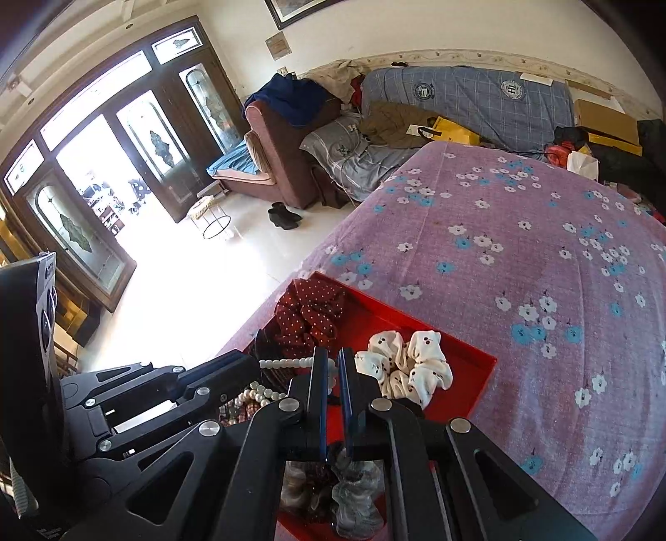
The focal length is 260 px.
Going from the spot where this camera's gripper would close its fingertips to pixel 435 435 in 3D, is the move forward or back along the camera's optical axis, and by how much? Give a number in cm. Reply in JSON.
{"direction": "back", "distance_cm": 6.4}

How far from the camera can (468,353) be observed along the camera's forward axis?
8.44 inches

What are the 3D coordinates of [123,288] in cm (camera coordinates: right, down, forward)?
(-250.5, 1.9, 238.3)

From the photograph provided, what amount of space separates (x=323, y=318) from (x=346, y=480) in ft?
0.540

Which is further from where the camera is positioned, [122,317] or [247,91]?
[247,91]

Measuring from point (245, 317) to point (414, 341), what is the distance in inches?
54.68

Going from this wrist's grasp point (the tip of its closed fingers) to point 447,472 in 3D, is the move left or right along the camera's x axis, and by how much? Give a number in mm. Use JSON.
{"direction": "right", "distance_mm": 34}

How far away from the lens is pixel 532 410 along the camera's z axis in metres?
0.170

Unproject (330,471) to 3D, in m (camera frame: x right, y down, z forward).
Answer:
(0.001, 0.148, 0.166)

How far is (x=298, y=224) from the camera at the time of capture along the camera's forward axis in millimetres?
1882

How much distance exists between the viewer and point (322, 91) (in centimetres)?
139.3

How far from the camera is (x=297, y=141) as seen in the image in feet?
5.036

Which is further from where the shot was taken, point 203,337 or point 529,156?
point 203,337

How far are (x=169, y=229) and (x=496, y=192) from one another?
3.562m

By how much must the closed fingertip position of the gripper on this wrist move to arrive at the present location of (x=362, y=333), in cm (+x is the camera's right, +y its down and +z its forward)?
(3.7, 1.7, 15.6)

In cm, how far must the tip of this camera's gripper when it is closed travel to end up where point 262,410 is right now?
5.9

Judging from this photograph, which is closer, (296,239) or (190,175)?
(296,239)

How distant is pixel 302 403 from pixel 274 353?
0.651 feet

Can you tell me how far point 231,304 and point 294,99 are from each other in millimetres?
1404

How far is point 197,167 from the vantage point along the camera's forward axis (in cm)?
285.5

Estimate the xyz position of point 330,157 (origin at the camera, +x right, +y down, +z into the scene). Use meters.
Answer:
(0.011, -0.797, 1.431)

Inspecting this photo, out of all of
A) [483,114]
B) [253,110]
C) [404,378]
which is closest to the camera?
[404,378]

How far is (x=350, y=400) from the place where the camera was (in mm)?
82

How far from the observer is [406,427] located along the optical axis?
66 mm

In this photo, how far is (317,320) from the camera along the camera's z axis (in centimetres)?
27.0

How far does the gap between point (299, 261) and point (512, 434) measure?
152.5 cm

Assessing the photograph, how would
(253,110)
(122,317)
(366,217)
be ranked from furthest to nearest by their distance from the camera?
(122,317), (253,110), (366,217)
